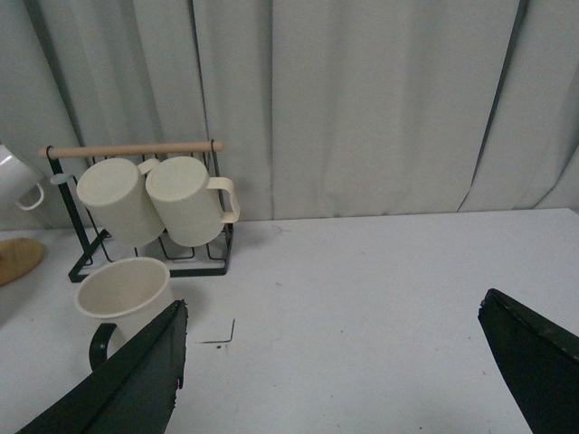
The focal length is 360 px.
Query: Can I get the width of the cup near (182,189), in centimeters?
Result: 9.6
